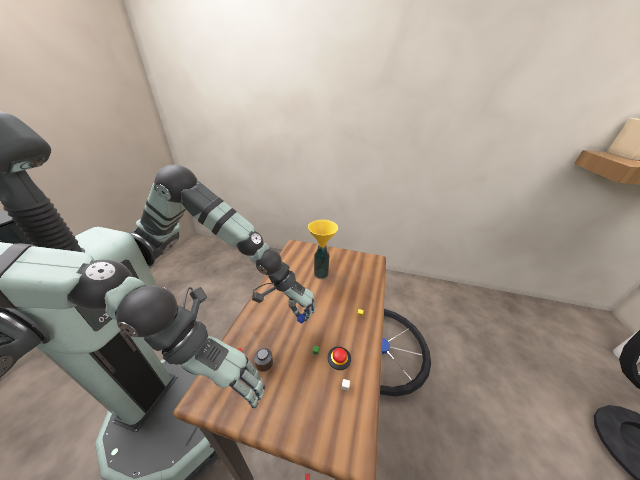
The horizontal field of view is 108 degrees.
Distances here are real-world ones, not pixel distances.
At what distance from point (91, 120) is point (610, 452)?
346.8 cm

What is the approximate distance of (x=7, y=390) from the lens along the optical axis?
129.8cm

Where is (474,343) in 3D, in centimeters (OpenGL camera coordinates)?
(107.3, -71.9, -162.2)

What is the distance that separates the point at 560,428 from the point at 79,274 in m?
2.058

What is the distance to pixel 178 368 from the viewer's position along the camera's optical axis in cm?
118.5

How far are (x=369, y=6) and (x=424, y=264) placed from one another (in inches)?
72.90

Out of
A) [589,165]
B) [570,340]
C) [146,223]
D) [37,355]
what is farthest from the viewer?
[570,340]

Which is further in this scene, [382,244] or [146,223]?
[382,244]

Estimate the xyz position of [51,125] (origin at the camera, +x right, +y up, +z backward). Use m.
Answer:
(-1.566, 0.668, -1.361)

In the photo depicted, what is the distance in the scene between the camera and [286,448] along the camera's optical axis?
1.652 feet

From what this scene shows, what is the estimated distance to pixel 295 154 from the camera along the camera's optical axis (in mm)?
1871

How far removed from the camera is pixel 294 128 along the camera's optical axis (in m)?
1.765

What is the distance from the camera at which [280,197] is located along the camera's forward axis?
6.960 ft

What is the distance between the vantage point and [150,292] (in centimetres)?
32.1

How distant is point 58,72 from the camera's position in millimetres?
1353

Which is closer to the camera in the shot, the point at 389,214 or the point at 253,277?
the point at 389,214

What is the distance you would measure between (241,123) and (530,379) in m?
2.644

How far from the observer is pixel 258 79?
1649mm

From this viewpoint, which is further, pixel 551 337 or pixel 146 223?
pixel 551 337

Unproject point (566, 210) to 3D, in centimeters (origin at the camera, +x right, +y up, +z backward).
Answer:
(168.4, 20.2, -159.5)

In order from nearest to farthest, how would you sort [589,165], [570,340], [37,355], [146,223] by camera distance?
[146,223] → [589,165] → [37,355] → [570,340]

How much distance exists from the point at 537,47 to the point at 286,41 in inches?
55.35

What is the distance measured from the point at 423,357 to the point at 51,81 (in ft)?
8.972
